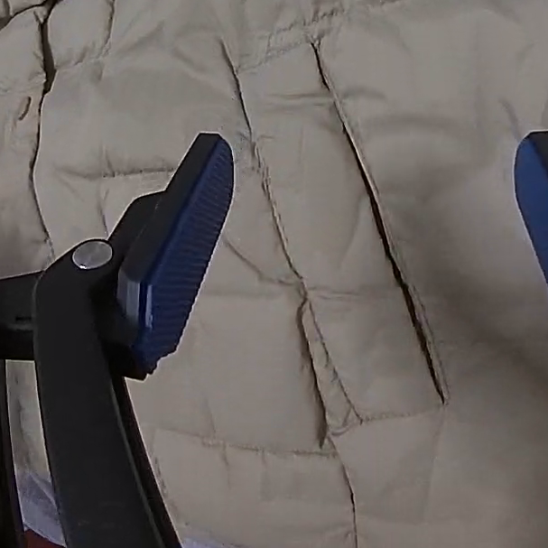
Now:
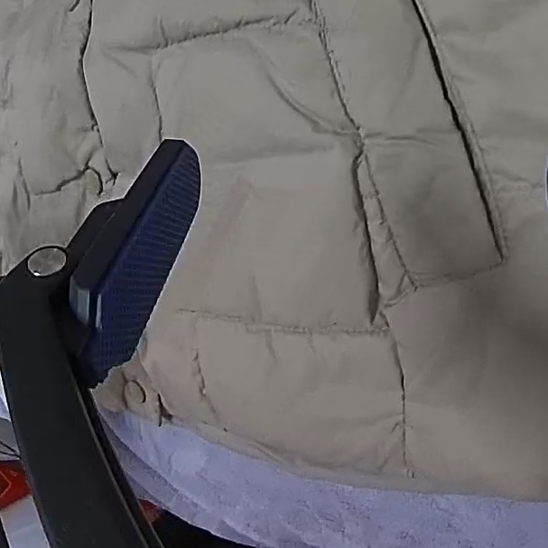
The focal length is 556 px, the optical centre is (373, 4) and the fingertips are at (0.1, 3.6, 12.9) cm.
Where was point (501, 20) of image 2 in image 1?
[444, 185]
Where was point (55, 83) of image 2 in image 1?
[7, 193]
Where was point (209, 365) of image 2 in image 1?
[169, 470]
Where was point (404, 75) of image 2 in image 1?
[346, 232]
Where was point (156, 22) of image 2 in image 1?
[102, 151]
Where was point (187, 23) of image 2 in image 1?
[131, 158]
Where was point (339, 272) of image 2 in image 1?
[287, 402]
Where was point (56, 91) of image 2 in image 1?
[8, 201]
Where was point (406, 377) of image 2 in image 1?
[355, 495]
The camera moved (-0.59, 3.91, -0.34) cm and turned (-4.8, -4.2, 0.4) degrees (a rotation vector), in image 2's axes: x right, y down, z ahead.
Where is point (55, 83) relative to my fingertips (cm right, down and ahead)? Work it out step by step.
In image 1: (7, 193)
Lens distortion: too large to triangulate
Depth ≈ 26.0 cm
Right of the camera ≈ -17.0 cm
Down from the camera ≈ 4.2 cm
Offset = (right, down, depth) − fingertips = (-17.0, 4.2, 26.0) − (0.1, 3.6, 12.9) = (-17.1, 0.6, 13.1) cm
Between the fingers? no
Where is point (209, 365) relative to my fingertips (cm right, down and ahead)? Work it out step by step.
In image 1: (169, 470)
Lens distortion: too large to triangulate
Depth ≈ 20.4 cm
Right of the camera ≈ -7.4 cm
Down from the camera ≈ 16.3 cm
Offset = (right, down, depth) − fingertips = (-7.4, 16.3, 20.4) − (0.1, 3.6, 12.9) = (-7.5, 12.7, 7.5) cm
Between the fingers? no
